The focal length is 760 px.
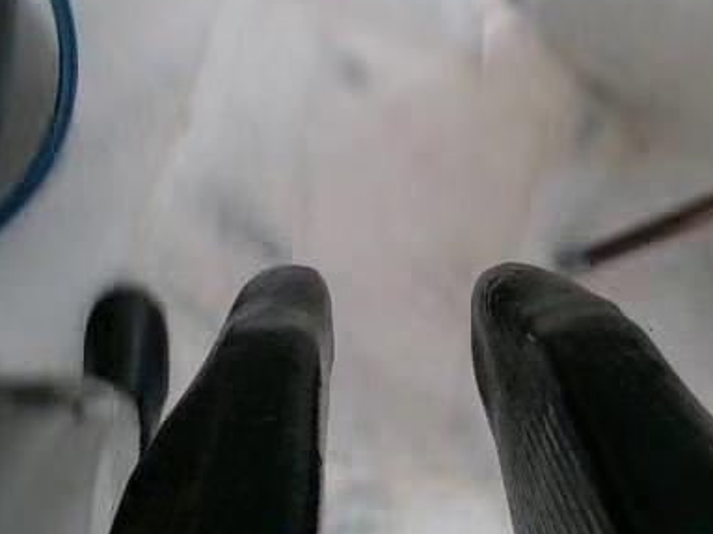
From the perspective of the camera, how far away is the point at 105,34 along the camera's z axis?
0.63m

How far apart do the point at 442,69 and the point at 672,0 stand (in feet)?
0.94

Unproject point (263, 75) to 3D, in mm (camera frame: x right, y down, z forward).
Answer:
(-84, -172, 665)

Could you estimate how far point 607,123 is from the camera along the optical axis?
0.76 m

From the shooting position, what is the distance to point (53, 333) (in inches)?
25.33

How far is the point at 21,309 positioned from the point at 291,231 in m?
0.25

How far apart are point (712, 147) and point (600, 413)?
0.85 m

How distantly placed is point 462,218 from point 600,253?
0.458 feet

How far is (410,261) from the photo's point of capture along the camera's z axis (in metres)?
0.71

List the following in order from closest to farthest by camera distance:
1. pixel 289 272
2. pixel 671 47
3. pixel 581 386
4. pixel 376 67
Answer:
1. pixel 581 386
2. pixel 289 272
3. pixel 376 67
4. pixel 671 47

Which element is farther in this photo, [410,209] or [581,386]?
[410,209]

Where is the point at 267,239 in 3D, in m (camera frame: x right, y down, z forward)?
(-0.082, -0.026, 0.679)

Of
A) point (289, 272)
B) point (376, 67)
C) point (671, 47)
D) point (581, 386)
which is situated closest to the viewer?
point (581, 386)

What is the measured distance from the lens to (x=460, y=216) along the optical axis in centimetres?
71.6

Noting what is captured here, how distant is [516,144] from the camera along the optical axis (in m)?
0.73

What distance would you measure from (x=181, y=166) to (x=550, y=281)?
59.8 cm

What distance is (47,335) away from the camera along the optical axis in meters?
0.64

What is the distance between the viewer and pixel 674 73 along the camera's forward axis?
0.81m

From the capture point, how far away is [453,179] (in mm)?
712

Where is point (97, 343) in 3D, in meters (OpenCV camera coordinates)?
(-0.219, 0.064, 0.625)

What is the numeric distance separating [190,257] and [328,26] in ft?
0.79

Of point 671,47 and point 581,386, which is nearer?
point 581,386

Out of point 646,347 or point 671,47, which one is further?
point 671,47
